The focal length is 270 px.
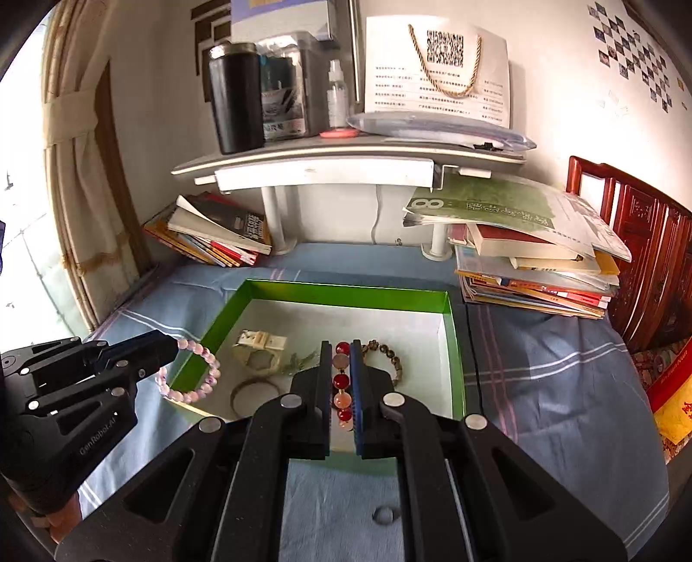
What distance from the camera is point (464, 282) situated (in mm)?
405

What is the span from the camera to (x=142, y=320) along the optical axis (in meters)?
0.40

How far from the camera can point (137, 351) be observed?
0.380 feet

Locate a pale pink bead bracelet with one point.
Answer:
[190, 371]

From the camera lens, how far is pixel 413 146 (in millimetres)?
229

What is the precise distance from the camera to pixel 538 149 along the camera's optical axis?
1.309 ft

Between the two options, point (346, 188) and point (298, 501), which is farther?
point (346, 188)

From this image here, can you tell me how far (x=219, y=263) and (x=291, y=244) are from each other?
0.540 ft

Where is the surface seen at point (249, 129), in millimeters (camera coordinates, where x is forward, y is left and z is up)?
(284, 117, 193)

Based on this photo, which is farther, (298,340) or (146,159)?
(146,159)

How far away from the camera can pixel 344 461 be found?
0.21 metres

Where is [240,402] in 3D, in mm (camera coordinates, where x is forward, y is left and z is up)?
(269, 117, -140)

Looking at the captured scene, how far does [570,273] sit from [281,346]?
39.8cm

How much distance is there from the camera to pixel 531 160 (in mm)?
418

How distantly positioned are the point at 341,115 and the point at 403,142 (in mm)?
162

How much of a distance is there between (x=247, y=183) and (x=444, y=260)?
392mm

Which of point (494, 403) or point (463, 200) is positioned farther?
point (463, 200)

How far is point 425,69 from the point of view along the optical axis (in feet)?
0.92
